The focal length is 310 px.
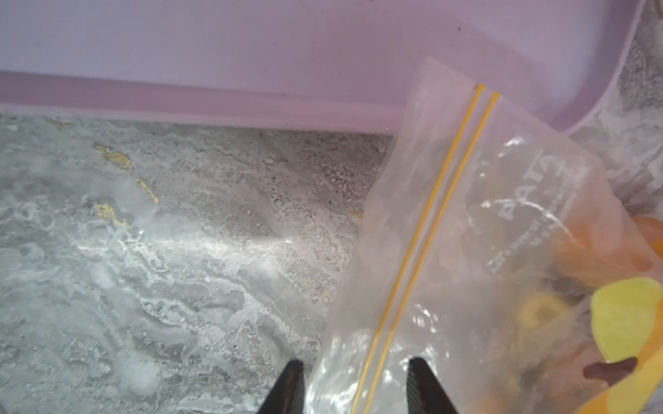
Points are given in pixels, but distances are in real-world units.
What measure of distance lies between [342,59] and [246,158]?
0.164 ft

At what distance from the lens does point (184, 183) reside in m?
0.120

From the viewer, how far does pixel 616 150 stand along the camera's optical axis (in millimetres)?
155

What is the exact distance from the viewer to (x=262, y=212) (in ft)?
0.427

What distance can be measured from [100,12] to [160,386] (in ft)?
0.464

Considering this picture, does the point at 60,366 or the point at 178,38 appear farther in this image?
the point at 60,366

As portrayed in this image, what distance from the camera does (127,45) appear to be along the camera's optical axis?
100 mm

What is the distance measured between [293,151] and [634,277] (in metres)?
0.138

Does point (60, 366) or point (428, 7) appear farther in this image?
point (60, 366)

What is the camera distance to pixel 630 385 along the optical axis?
0.469ft

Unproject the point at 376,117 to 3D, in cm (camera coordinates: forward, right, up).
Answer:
(12.0, 1.8, 3.3)

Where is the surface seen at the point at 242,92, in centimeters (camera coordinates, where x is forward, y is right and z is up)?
(11.0, -3.0, 3.7)

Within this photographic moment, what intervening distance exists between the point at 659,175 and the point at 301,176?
0.679 feet

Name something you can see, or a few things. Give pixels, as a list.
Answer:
- tan ring (544, 309)

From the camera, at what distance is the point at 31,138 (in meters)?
0.107

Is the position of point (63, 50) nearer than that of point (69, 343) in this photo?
Yes

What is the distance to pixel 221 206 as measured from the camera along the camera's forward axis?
126 millimetres

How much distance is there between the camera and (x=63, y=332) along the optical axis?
0.132 meters
